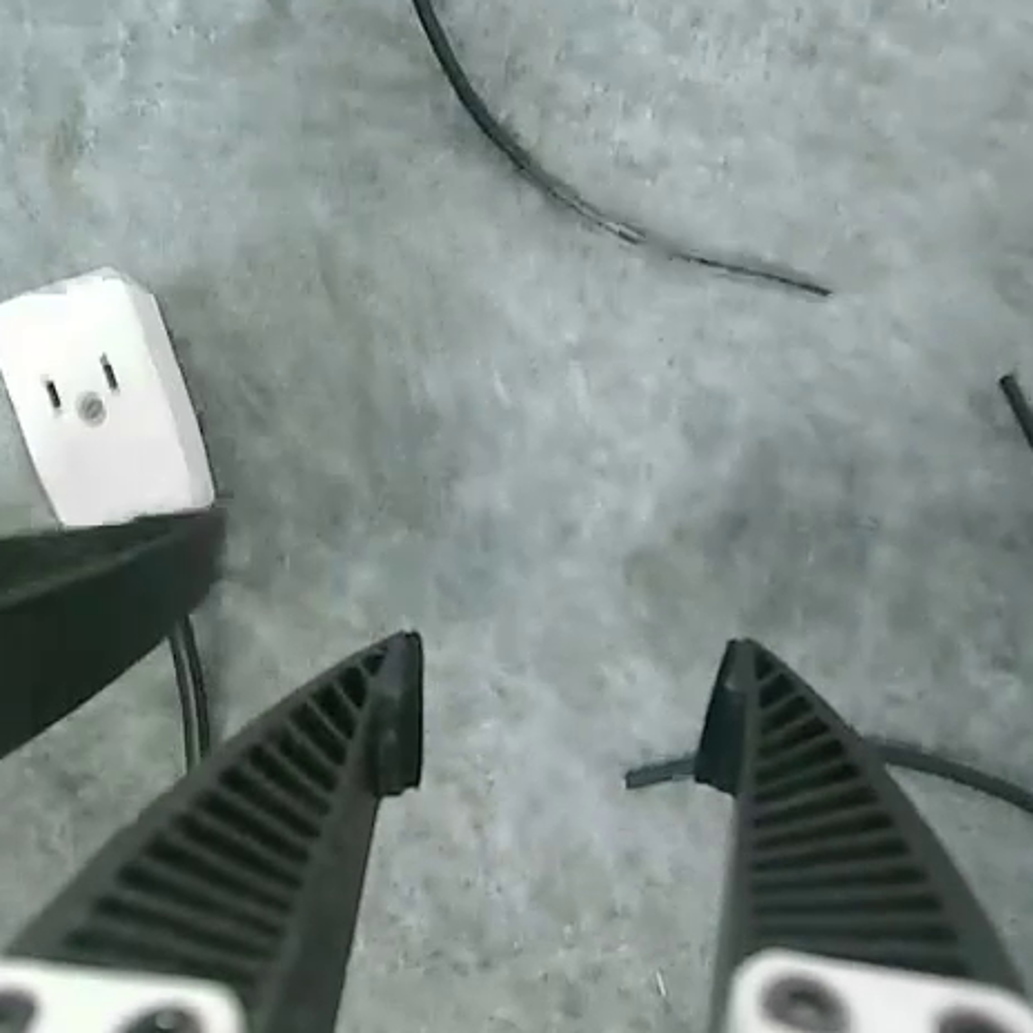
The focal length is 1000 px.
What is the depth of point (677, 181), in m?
0.219
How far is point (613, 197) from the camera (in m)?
0.219
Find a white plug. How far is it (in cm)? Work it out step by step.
Pixel: (81, 346)
Edge pixels: (24, 431), (181, 376)
Size in pixels = sqrt((181 - 24)**2 + (431 - 376)**2) = 166 px
Real size ~ 3.3 cm
Distance from the camera = focal length * real size / size in pixels = 1000 * 3.3 / 166 = 19.9 cm
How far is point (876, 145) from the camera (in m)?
0.218
